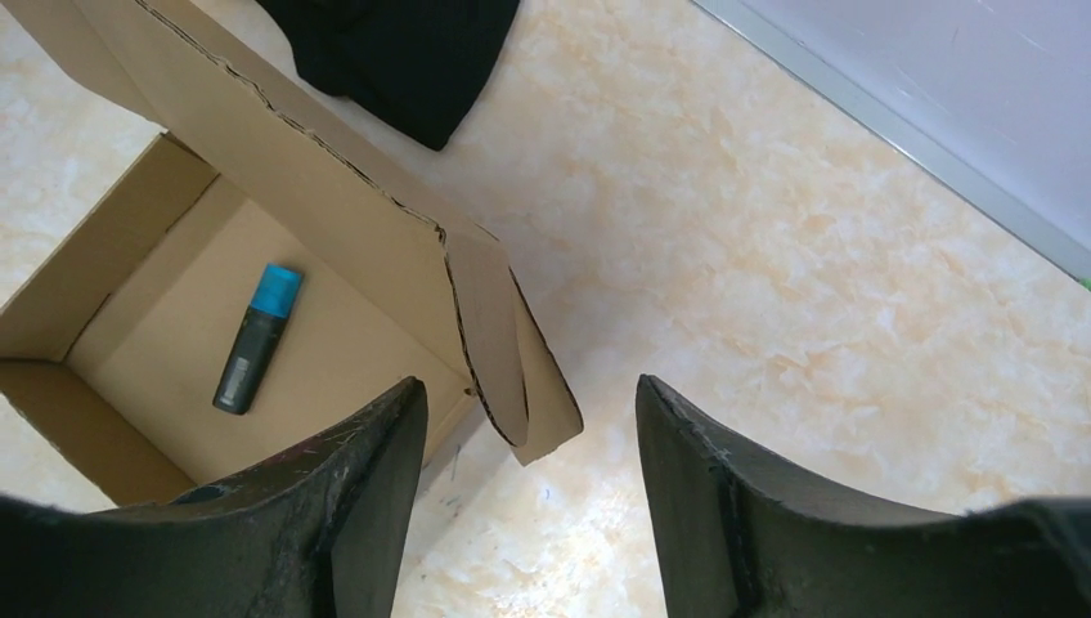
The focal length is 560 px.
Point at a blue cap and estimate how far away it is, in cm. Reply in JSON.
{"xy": [274, 295], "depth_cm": 38.0}
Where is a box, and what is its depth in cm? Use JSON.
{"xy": [233, 200], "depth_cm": 40.6}
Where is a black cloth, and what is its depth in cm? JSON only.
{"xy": [399, 54], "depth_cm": 40.4}
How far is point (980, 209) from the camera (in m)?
0.393
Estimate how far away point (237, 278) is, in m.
0.399
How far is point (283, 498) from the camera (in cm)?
7.1
